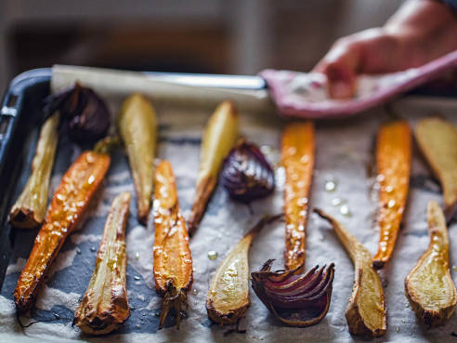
(1) How much is the distance from the roasted red onion wedge seen at <294, 293> to the vegetable on parchment seen at <60, 220> (centimeters)?
Solution: The estimated distance from the vegetable on parchment seen at <60, 220> to the roasted red onion wedge seen at <294, 293> is 17.6 cm.
(2) the roasted red onion wedge seen at <294, 293>, width
In centimeters, please.
Solution: The roasted red onion wedge seen at <294, 293> is roughly 4.9 cm across.
(3) Tell me the distance from the viewpoint to the orange roasted carrot seen at <170, 244>. In centimeters, please.
Solution: The depth of the orange roasted carrot seen at <170, 244> is 60.4 cm.
